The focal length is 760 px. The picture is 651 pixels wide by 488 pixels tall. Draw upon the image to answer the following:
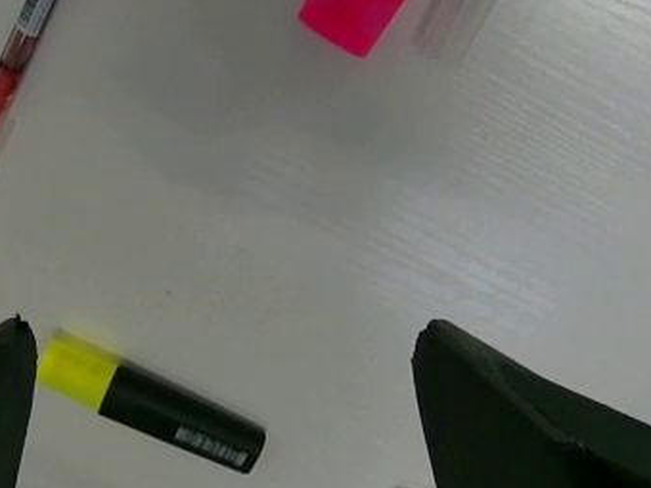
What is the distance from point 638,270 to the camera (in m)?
0.276

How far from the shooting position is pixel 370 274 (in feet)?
0.958

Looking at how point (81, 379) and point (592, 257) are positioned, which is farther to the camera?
point (81, 379)

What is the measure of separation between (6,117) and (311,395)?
0.169 m

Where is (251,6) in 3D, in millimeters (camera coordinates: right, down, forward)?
(-25, -79, 248)

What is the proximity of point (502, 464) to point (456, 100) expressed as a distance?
0.554 ft

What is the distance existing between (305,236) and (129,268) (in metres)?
0.077

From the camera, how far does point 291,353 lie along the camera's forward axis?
316 millimetres

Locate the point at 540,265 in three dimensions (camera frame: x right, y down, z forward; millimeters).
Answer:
(76, 7, 280)

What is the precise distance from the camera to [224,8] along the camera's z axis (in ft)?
0.816

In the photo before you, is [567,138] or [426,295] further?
[426,295]

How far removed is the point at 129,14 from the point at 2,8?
0.160 ft

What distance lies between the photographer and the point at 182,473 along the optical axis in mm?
361

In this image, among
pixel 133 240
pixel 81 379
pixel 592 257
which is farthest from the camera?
pixel 81 379

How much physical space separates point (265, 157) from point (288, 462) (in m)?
0.149

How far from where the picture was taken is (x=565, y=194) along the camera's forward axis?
0.266 m

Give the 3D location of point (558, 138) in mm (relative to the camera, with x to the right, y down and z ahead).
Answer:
(76, -35, 257)

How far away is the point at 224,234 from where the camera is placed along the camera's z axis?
0.292 meters

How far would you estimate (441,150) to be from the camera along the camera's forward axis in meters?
0.264

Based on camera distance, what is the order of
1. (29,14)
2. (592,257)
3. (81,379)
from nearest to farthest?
(29,14), (592,257), (81,379)

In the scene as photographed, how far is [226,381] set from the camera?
32.8 cm

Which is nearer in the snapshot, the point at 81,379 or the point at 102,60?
the point at 102,60

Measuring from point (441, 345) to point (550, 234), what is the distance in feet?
0.500
